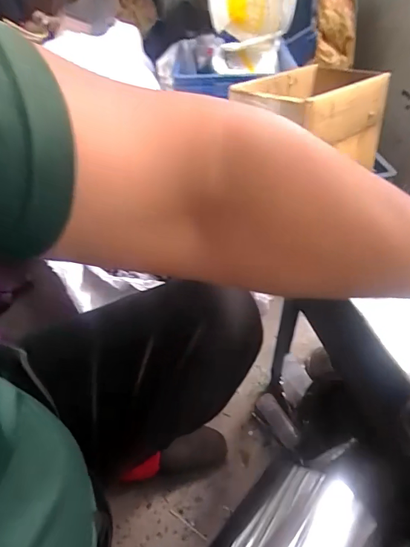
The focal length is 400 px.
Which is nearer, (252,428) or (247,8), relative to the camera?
(252,428)

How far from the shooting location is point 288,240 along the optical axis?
0.239 m

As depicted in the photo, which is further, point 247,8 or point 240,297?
point 247,8

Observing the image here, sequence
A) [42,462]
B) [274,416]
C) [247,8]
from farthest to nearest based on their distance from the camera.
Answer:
1. [247,8]
2. [274,416]
3. [42,462]

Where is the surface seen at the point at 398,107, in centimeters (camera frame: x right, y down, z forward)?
(63.2, -49.5, 135.1)

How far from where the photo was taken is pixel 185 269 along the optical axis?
261 millimetres

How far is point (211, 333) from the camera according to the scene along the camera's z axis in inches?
17.10

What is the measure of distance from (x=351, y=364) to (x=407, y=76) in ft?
3.208

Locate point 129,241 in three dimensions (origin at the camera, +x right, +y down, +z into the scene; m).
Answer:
(-0.039, -0.012, 0.238)

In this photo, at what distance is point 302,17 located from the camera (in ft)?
4.039

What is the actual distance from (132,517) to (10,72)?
0.754m

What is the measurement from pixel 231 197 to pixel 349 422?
0.674 metres

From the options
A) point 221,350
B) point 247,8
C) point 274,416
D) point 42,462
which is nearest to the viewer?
point 42,462

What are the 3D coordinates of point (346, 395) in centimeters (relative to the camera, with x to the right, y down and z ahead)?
(28.4, 25.2, 73.7)

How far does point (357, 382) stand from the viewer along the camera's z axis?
28.52 inches

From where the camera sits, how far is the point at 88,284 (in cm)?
77.5

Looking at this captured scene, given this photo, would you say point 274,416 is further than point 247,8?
No

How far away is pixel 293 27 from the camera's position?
49.41 inches

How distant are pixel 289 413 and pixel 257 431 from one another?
0.080 m

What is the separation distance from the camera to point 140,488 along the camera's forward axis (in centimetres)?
74.0

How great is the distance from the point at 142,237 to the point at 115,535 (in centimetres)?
68.6

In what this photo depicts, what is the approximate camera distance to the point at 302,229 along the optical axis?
9.30 inches

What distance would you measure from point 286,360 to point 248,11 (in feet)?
2.762
